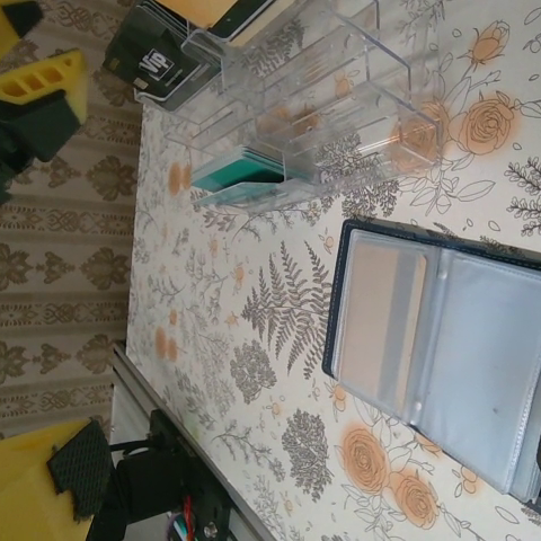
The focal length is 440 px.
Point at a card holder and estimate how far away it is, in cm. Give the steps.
Location: (486, 298)
Edge pixels: (444, 448), (492, 250)
Size in the image = sqrt((492 - 444)^2 + (448 - 250)^2) = 204 px
Actual size ≈ 9.9 cm
Distance from the camera = focal length * actual size / size in the image = 440 * 9.9 / 204 = 21.4 cm
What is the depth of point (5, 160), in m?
0.262
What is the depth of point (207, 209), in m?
0.447
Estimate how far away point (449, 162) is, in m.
0.225
